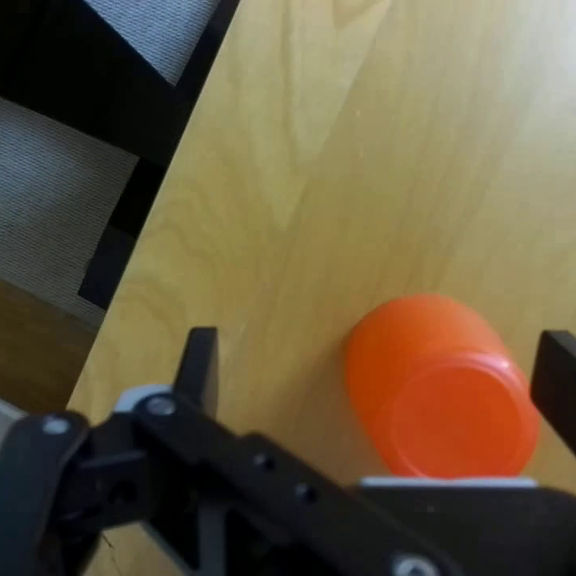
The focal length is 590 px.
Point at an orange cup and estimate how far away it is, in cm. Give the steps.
Location: (437, 382)
Edge pixels: (370, 436), (508, 355)
Size in pixels = √((508 − 370)² + (436 − 355)²) = 160 px
Physical size ≈ 5.6 cm
Depth = focal length × physical size / size in pixels = 590 × 5.6 / 160 = 20.6 cm
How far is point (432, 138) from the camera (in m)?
0.28
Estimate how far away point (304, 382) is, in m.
0.30
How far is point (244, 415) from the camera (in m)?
0.30
